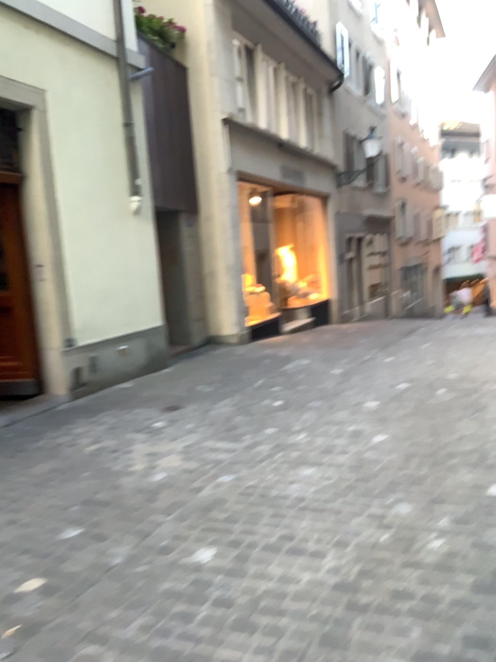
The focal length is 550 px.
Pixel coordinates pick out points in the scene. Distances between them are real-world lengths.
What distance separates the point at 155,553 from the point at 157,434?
183 cm

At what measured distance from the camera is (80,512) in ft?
9.98

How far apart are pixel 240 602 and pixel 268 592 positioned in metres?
0.12

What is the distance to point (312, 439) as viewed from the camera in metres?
4.09

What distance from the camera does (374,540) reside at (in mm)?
2527

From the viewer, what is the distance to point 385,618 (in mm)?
1987

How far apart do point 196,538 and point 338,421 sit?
2.09 meters

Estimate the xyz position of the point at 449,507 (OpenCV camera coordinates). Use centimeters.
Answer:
(103, 93, 281)

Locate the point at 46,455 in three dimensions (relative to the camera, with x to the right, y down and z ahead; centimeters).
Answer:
(-143, 94, 394)

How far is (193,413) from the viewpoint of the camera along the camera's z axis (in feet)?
16.3

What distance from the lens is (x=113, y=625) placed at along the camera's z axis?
209 cm

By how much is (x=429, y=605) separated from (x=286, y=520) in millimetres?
900

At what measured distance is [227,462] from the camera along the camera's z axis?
3701 mm

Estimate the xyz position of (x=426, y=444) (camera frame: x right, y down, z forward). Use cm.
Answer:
(122, 82, 377)

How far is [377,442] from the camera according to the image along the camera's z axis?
391 centimetres

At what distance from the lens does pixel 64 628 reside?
82.7 inches
